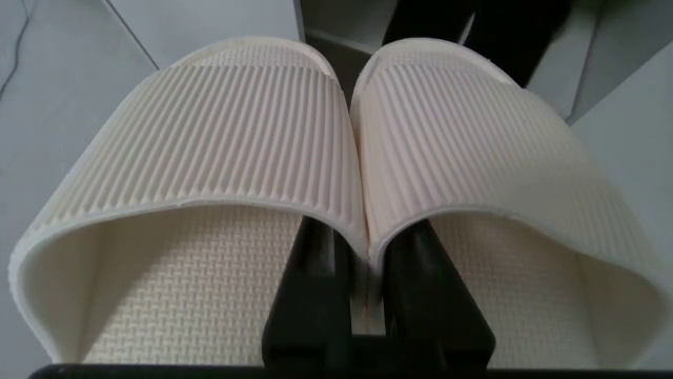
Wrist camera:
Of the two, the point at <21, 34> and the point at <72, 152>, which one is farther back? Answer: the point at <21, 34>
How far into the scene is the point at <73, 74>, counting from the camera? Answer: about 1045 millimetres
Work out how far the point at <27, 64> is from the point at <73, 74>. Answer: about 182 millimetres
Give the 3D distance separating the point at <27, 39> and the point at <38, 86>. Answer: about 216 millimetres
